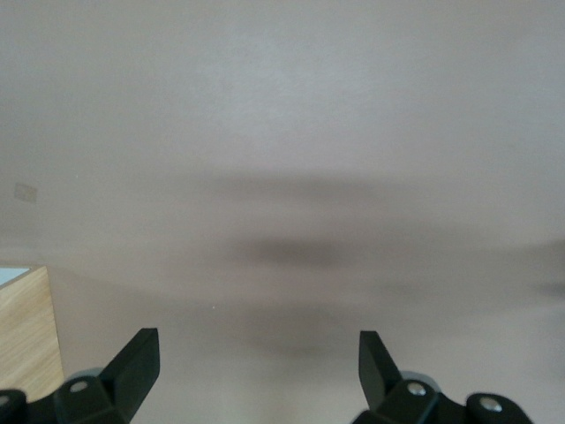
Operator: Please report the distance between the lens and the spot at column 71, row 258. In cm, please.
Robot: 48.4 cm
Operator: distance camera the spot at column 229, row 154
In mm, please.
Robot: 446 mm
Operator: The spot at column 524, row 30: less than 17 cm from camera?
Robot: no
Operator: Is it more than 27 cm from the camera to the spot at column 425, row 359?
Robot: yes
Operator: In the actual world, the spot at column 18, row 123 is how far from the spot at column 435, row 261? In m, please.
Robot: 0.590 m
